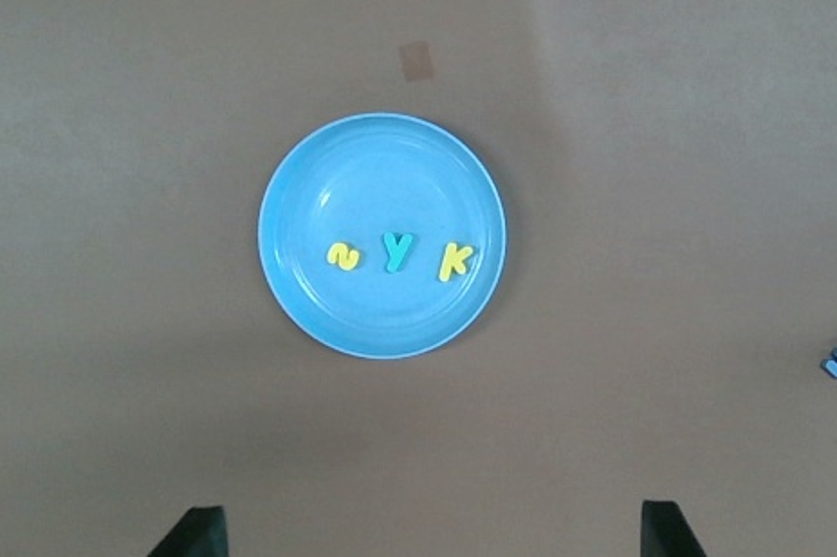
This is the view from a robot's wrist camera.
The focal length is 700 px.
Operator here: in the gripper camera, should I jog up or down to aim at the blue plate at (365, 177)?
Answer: Up.
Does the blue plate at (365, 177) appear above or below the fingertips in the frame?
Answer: Above.
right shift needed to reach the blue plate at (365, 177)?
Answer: No.
